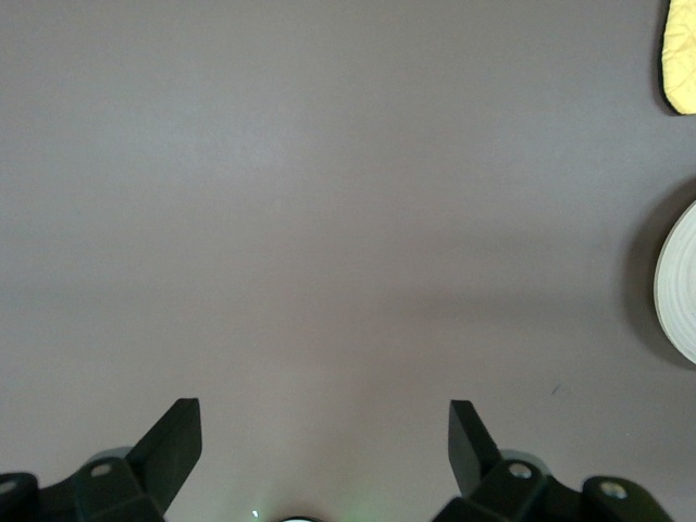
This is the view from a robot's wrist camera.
How much distance separates the camera from the spot at pixel (125, 120)?
Approximately 57.5 cm.
What is the depth value of the spot at pixel (518, 91)?
Approximately 55.6 cm.
how far away is the spot at pixel (377, 274) from the camera in this shot
Approximately 60.9 cm.
So how far away from us is the spot at pixel (479, 178) in this picture?
Approximately 57.9 cm.
depth from camera for the spot at pixel (275, 291)
Approximately 61.7 cm.
Give the 3D distance separating the spot at pixel (275, 291) and the spot at pixel (518, 91).
Approximately 43.2 cm.
How far apart, point to point, are the spot at pixel (377, 274) and the spot at pixel (479, 178)?
Approximately 19.3 cm.
Find the distance between the spot at pixel (534, 67) and the spot at pixel (125, 120).
Approximately 55.5 cm.
